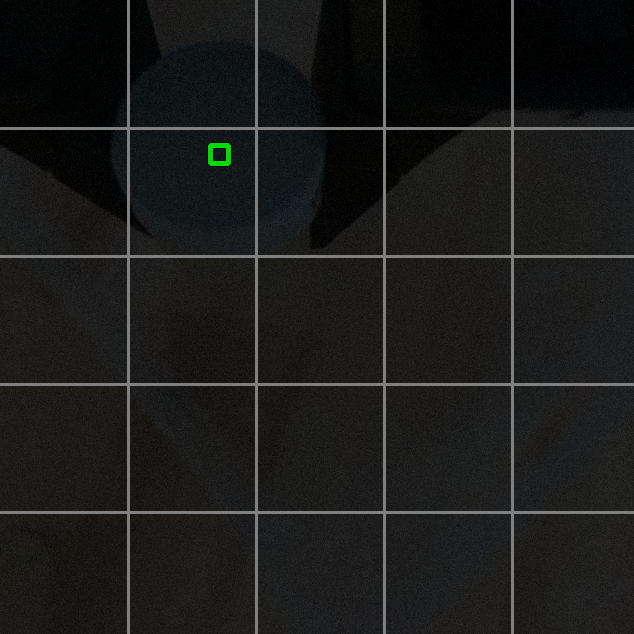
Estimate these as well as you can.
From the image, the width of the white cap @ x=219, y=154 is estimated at 1.0in.
